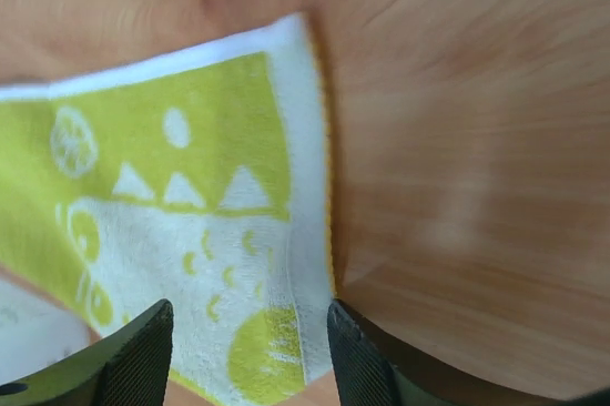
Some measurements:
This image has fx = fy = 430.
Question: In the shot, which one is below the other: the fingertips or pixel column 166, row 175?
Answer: the fingertips

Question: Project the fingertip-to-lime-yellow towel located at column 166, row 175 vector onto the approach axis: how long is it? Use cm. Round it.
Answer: about 5 cm

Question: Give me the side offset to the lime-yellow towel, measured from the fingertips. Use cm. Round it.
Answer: left 3 cm

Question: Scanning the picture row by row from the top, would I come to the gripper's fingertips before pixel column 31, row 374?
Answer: yes

